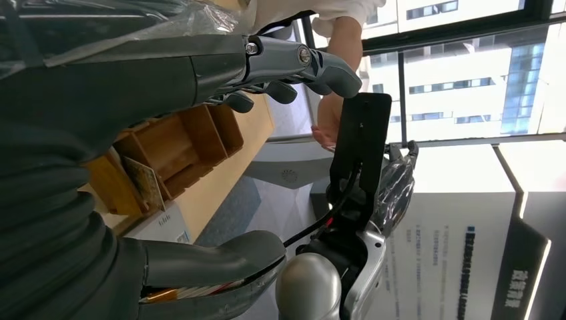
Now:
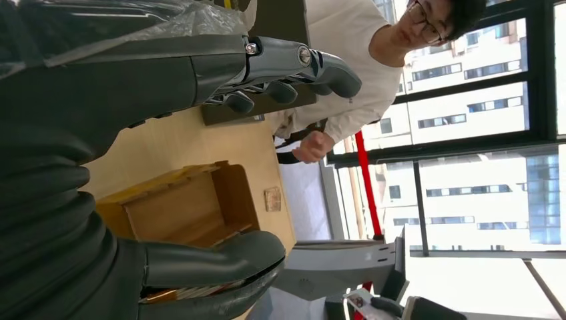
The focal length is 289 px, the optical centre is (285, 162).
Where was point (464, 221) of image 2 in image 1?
[443, 116]
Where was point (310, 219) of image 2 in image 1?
[293, 117]
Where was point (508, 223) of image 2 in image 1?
[484, 116]
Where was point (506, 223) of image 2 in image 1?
[484, 116]
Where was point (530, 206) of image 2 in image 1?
[506, 98]
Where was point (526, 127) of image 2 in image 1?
[521, 7]
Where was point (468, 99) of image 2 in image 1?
out of view
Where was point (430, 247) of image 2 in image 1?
[409, 141]
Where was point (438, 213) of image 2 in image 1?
[419, 109]
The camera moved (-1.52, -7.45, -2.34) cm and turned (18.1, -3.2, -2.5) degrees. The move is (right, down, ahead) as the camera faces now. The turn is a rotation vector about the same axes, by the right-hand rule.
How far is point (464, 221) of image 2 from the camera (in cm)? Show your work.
In image 1: (443, 116)
Lens distortion: small
Without the rotation = (443, 116) rotated by (-18.1, 3.2, 2.5) degrees = (465, 216)
Disparity in y = 216 - 221 = -5 px, too small to triangulate
Depth: about 293.8 cm
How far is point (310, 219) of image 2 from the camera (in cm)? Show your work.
In image 1: (293, 117)
Lens distortion: small
Without the rotation = (293, 117) rotated by (-18.1, 3.2, 2.5) degrees = (309, 210)
Disparity in y = 210 - 219 = -9 px, too small to triangulate
Depth: about 242.8 cm
